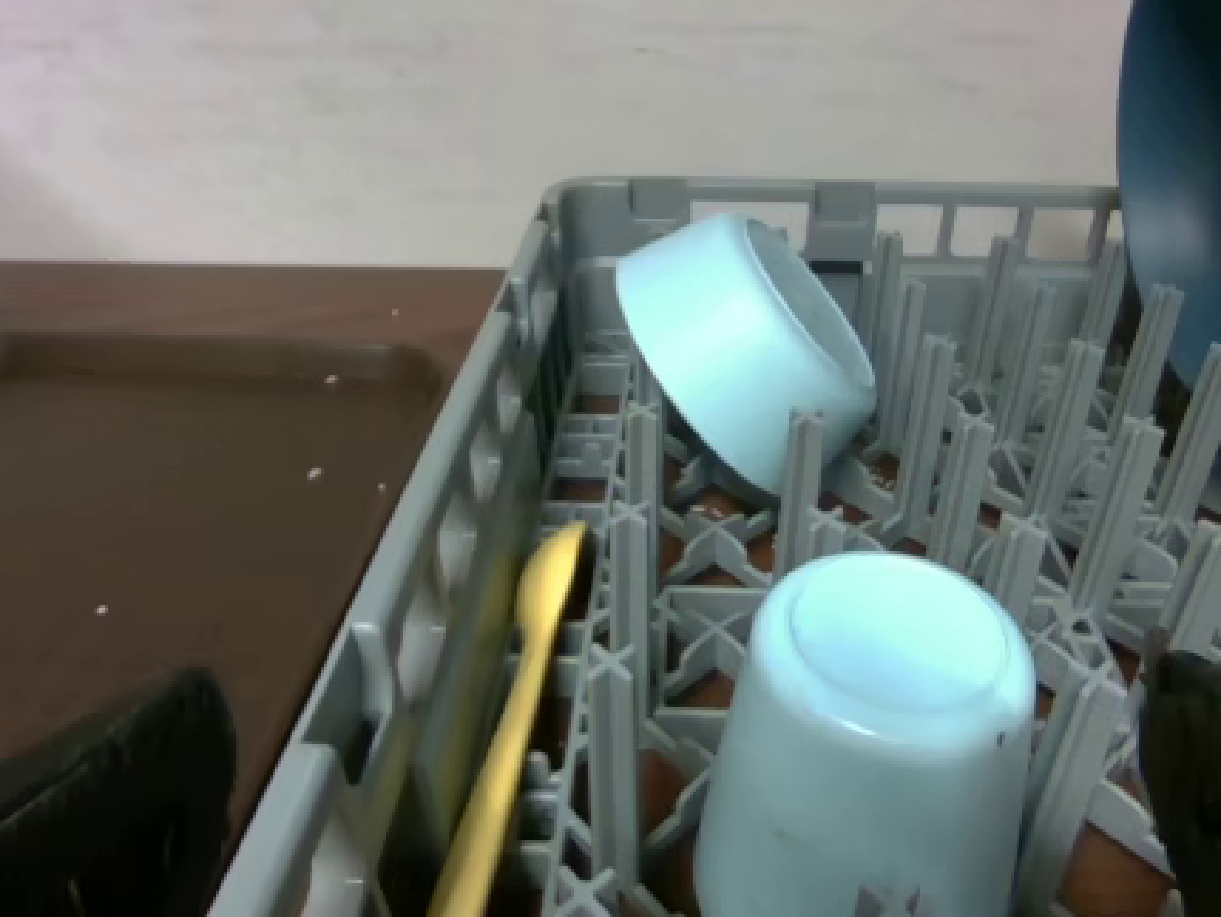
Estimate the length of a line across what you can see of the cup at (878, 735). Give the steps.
Real size ≈ 6.2 cm
Edges: (722, 735), (1029, 735)
Size in the image = 1029 − 722 = 307 px
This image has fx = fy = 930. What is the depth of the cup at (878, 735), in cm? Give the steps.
Distance = focal length × real size / size in the image = 930 × 6.2 / 307 = 18.8 cm
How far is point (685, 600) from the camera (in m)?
0.327
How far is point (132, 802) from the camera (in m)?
0.079
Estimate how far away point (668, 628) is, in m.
0.316
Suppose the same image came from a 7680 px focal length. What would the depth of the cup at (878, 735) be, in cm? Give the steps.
Distance = focal length × real size / size in the image = 7680 × 6.2 / 307 = 155.1 cm
